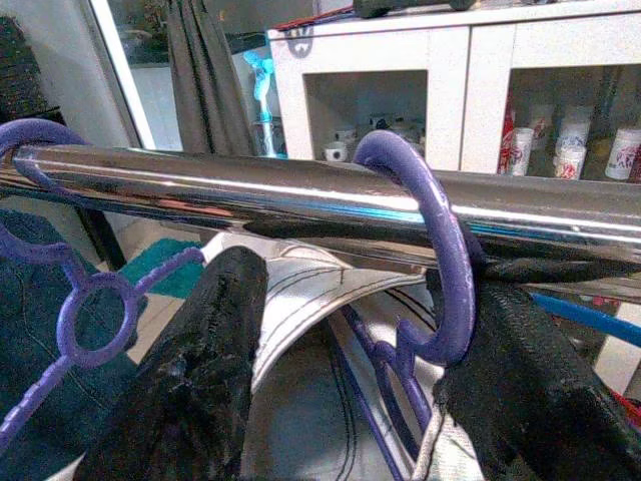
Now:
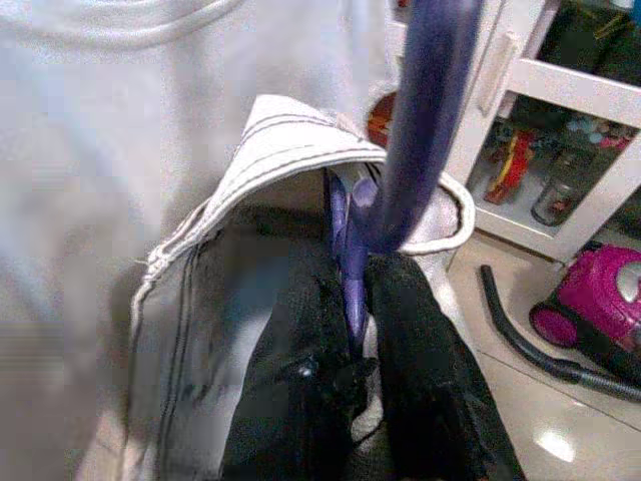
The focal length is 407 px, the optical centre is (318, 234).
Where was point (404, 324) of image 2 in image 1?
on the gripper
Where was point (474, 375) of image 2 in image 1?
on the gripper
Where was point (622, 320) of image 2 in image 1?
out of view
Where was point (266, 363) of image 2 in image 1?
on the gripper
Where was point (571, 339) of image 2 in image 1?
out of view
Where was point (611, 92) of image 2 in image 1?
hidden
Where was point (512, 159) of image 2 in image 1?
hidden
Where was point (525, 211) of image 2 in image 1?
hidden
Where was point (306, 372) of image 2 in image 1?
moved
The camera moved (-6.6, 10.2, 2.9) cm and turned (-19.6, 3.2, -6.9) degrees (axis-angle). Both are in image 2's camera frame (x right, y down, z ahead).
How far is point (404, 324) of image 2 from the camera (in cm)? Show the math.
In image 1: it moves with the camera, so can't triangulate
Depth by eye ≈ 6.9 cm
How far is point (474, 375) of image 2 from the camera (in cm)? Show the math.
In image 1: it moves with the camera, so can't triangulate
Depth by eye ≈ 6.4 cm
